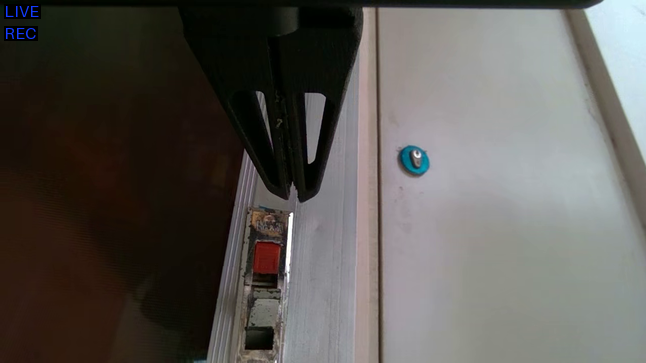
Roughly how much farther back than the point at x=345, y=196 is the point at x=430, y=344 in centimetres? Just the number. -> 21.4
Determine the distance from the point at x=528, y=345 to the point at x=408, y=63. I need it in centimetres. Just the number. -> 47.9
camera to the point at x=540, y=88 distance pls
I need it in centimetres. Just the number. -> 68.8
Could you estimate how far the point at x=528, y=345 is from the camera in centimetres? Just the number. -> 45.3
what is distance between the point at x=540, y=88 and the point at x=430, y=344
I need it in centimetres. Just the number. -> 58.4
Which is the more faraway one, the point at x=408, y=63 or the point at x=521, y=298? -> point at x=408, y=63
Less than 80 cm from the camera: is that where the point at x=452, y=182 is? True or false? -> True.
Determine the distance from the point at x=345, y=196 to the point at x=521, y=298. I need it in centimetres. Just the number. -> 43.2
